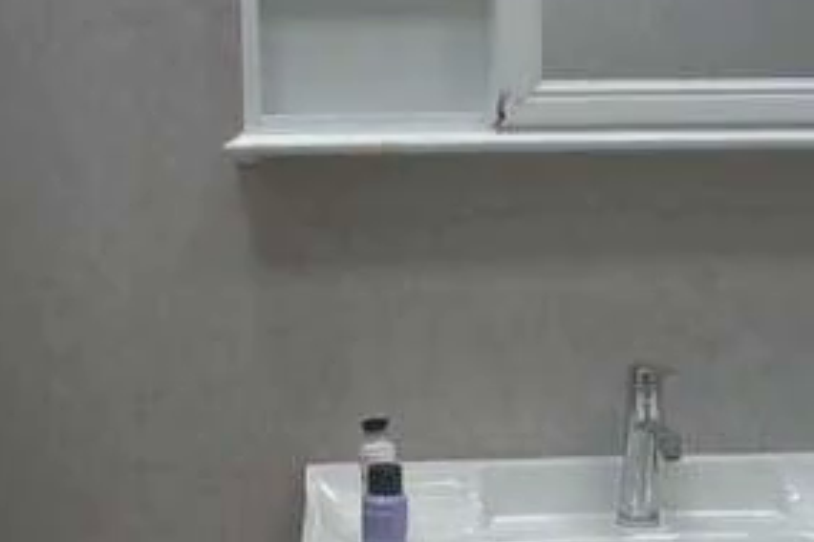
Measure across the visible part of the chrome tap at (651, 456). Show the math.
Physical size ~ 18.1 cm
Edge pixels: (646, 525), (659, 371)
Size in pixels = sqrt((659 - 646)**2 + (525 - 371)**2) = 155 px
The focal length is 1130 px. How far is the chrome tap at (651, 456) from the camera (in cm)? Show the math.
Depth = focal length * physical size / size in pixels = 1130 * 18.1 / 155 = 132.0 cm
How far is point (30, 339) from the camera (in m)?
1.31
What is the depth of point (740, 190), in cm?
131.6
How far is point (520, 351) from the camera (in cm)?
133.9
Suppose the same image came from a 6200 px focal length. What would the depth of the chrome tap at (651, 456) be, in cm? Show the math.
Depth = focal length * physical size / size in pixels = 6200 * 18.1 / 155 = 724.0 cm
